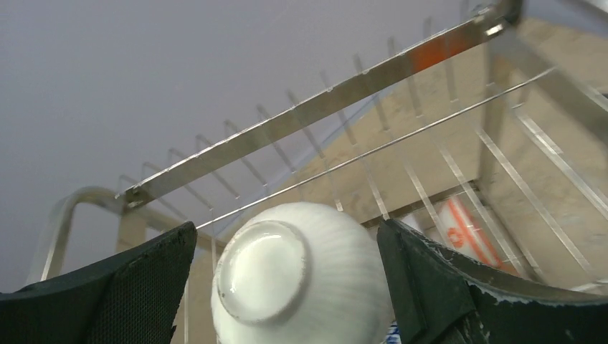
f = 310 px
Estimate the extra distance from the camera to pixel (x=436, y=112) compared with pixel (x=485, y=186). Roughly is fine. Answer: 17 centimetres
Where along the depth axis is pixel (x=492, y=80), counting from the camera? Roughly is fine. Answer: 28 centimetres
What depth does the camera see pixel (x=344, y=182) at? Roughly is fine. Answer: 64 centimetres
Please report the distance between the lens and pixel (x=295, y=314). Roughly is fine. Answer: 15 centimetres
